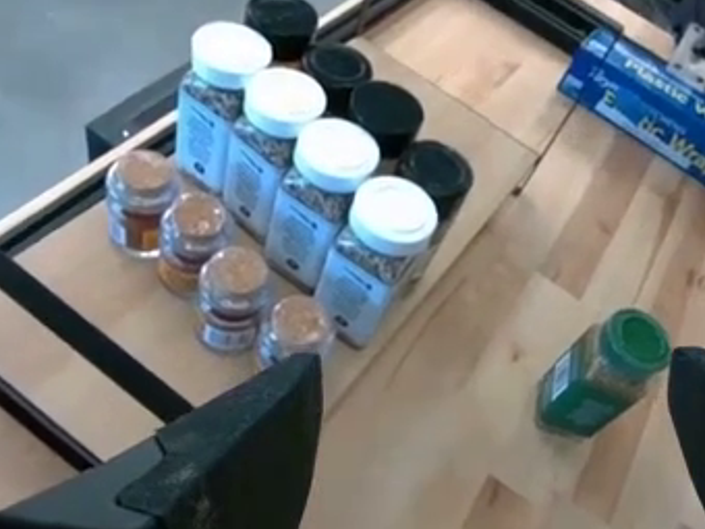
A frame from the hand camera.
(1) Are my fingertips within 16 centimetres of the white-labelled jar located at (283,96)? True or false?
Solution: false
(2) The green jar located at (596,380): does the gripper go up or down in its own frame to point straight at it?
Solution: down
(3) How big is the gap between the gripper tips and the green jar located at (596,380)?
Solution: ~33.0 centimetres
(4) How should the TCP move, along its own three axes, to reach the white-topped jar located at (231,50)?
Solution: left 12.4 centimetres, then up 3.7 centimetres, then forward 30.5 centimetres
